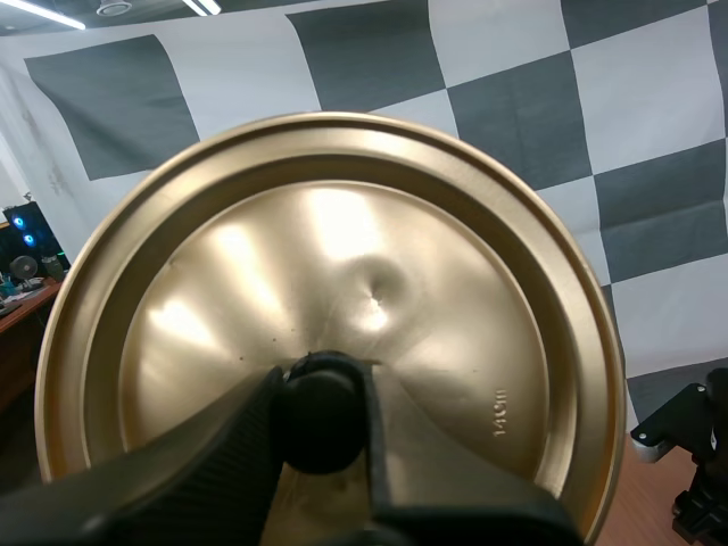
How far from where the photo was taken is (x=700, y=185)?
0.567 metres

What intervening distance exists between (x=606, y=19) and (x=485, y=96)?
0.541 feet

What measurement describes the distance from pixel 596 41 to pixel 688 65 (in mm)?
114

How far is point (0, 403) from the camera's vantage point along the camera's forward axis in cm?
269.9

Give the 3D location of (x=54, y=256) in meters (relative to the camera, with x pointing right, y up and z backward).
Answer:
(-2.396, 0.117, -3.297)

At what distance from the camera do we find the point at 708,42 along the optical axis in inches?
20.57

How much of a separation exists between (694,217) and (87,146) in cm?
78.9

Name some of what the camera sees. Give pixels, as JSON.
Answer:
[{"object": "lid", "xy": [455, 342]}]

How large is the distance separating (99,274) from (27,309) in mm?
3273

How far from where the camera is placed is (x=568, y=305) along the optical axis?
14.1 centimetres

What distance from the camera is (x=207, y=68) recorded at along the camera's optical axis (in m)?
0.536

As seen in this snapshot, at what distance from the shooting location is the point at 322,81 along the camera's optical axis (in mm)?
549

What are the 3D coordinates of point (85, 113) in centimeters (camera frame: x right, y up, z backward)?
(-35.0, 19.5, -53.6)

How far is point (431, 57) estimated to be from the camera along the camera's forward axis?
543 millimetres

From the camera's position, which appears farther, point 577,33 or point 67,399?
point 577,33

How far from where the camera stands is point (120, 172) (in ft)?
1.822

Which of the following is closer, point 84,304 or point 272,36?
point 84,304
